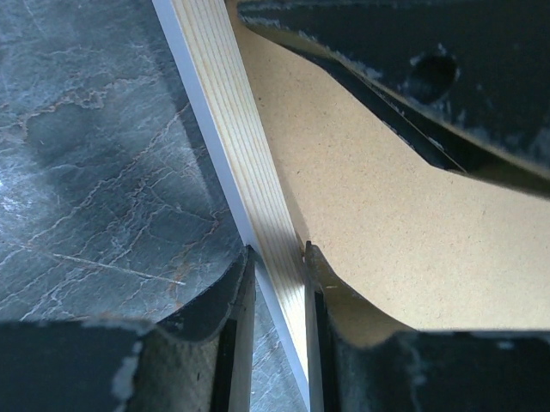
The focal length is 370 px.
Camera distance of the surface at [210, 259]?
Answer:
14.9 cm
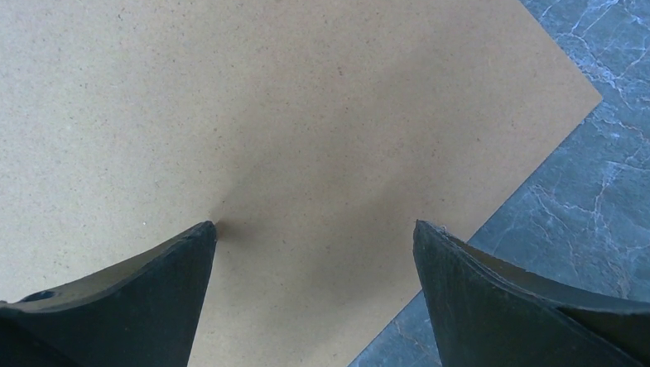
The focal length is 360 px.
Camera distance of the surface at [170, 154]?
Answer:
15.8 cm
